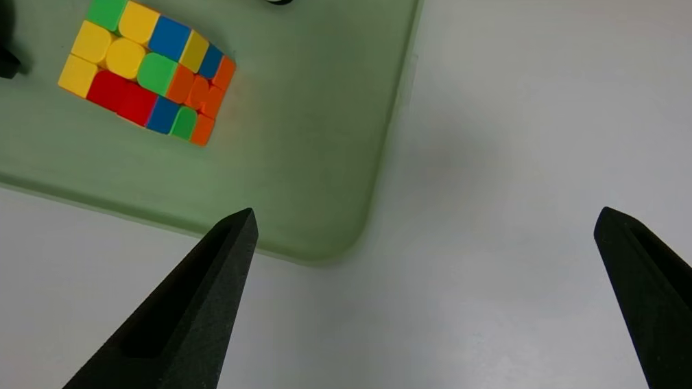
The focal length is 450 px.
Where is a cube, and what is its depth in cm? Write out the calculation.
Location: (149, 67)
Edge pixels: (127, 119), (173, 19)
Size in the image = √((173 − 127)² + (119 − 19)²) = 110 px
True size ≈ 5.5 cm
Depth = focal length × true size ÷ size in the image = 450 × 5.5 ÷ 110 = 22.5 cm
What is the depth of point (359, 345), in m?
0.275
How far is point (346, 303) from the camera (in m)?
0.275
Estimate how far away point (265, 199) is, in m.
0.275
